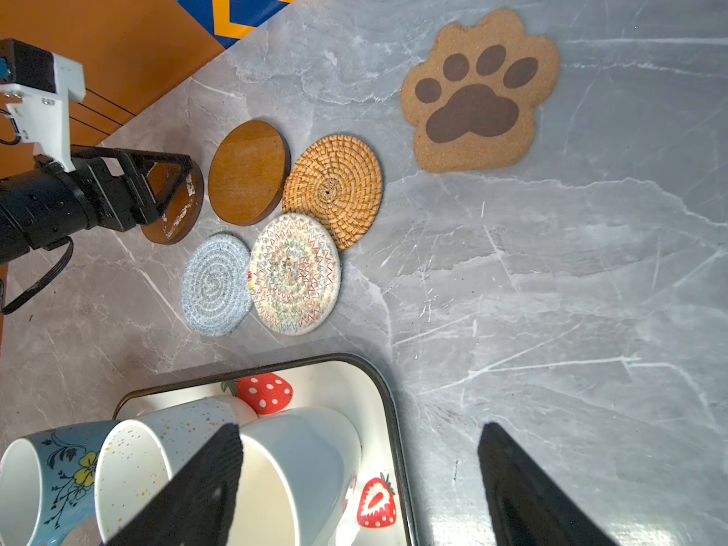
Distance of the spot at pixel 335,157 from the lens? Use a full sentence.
The range from the camera to the spot at pixel 335,157 is 289 millimetres.
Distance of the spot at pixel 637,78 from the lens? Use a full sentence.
The range from the camera to the spot at pixel 637,78 is 200 millimetres.
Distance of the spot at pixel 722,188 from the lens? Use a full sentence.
The range from the camera to the spot at pixel 722,188 is 178 millimetres.
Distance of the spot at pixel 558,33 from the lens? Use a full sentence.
The range from the camera to the spot at pixel 558,33 is 223 millimetres.
